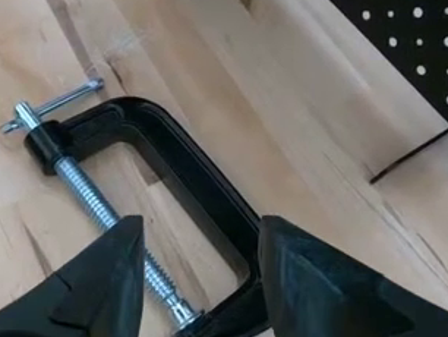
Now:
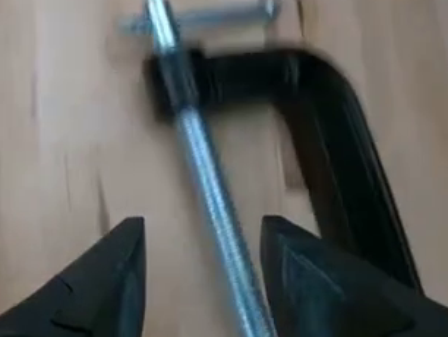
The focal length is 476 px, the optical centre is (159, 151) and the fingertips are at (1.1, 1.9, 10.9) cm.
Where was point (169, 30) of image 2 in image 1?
[32, 117]
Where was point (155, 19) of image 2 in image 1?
[22, 115]
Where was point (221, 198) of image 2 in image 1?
[102, 205]
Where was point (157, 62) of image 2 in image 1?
[30, 136]
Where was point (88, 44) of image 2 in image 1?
out of view
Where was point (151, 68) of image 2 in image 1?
[28, 142]
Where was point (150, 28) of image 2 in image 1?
[21, 122]
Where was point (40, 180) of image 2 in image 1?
out of view
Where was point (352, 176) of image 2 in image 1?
[179, 158]
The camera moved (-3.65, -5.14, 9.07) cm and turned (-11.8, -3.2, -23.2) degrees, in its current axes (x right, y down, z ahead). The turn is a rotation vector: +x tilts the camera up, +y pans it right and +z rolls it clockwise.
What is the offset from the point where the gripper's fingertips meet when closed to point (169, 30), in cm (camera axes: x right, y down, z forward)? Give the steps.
Match in image 1: (32, 117)
Lens distortion: small
Corrected for the turn = (32, 117) rotated by (11.8, 3.2, 23.2) degrees = (99, -25)
Disparity in x = 99 - 169 = -70 px
Pixels from centre = 99 - 159 = -60 px
Depth = (focal length * move right - pixels from centre * move ahead) / disparity = (476 * (-3.65) - (-60) * 9.07) / (-70) = (-1737.4 - (-544.2)) / (-70) = -1193.2 / (-70) = 17.0 cm
Right of the camera = (x - centre x) * depth / focal length = (169 - 159) * 17.0 / 476 = 0.4 cm
Down from the camera = (y - centre y) * depth / focal length = (30 - 151) * 17.0 / 476 = -4.3 cm
From the fingertips = (right, down, depth) - fingertips = (0.4, -4.3, 17.0) - (1.1, 1.9, 10.9) = (-0.7, -6.2, 6.1) cm
Is that point where the fingertips would close? no
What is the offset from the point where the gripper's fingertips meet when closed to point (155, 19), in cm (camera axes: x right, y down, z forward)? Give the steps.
Match in image 1: (22, 115)
Lens distortion: small
Corrected for the turn = (22, 115) rotated by (11.8, 3.2, 23.2) degrees = (90, -31)
Disparity in x = 90 - 155 = -65 px
Pixels from centre = 90 - 159 = -69 px
Depth = (focal length * move right - pixels from centre * move ahead) / disparity = (476 * (-3.65) - (-69) * 9.07) / (-65) = (-1737.4 - (-625.83)) / (-65) = -1111.57 / (-65) = 17.1 cm
Right of the camera = (x - centre x) * depth / focal length = (155 - 159) * 17.1 / 476 = -0.1 cm
Down from the camera = (y - centre y) * depth / focal length = (19 - 151) * 17.1 / 476 = -4.7 cm
From the fingertips = (right, down, depth) - fingertips = (-0.1, -4.7, 17.1) - (1.1, 1.9, 10.9) = (-1.2, -6.6, 6.2) cm
Is that point where the fingertips would close? no
